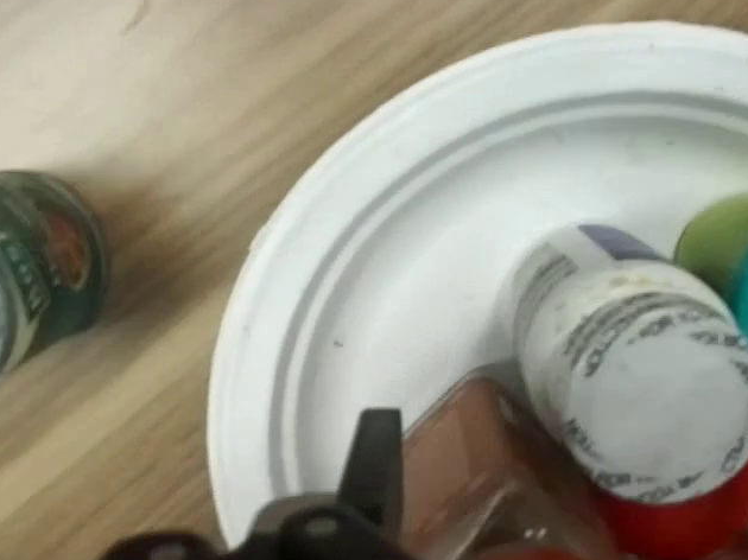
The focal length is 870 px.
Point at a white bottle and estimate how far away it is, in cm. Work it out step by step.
Pixel: (652, 393)
Edge pixels: (553, 434), (712, 291)
Span in the image = √((712 - 553)² + (434 - 291)²) = 214 px
Actual span ≈ 4.1 cm
Depth = focal length · actual span / span in the image = 870 · 4.1 / 214 = 16.7 cm
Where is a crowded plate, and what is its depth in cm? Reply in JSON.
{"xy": [418, 234], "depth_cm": 23.1}
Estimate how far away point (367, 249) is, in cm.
23.0
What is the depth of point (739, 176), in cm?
22.7
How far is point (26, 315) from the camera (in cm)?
17.8
